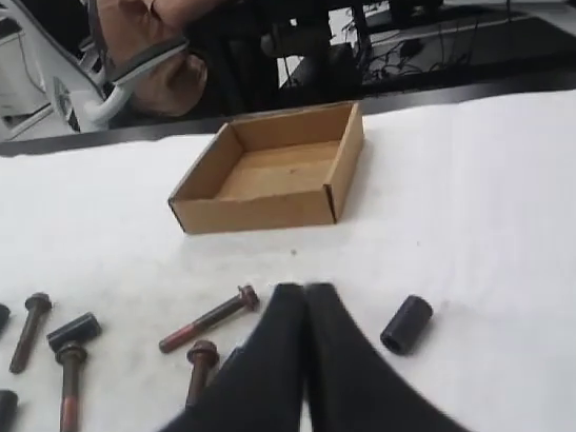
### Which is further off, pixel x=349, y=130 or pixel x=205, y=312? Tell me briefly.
Pixel x=349, y=130 is the farther one.

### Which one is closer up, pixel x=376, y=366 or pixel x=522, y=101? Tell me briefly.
pixel x=376, y=366

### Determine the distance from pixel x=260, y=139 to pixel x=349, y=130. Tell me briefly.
Roughly 14.1 centimeters in a straight line.

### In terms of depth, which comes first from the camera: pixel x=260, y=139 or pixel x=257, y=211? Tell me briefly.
Pixel x=257, y=211 is the nearer one.

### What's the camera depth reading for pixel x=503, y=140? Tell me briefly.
Looks like 45.6 centimeters.

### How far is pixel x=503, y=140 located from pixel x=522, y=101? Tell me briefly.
Roughly 7.8 centimeters in a straight line.

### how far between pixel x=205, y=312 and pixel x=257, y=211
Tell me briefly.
Looks like 9.8 centimeters.

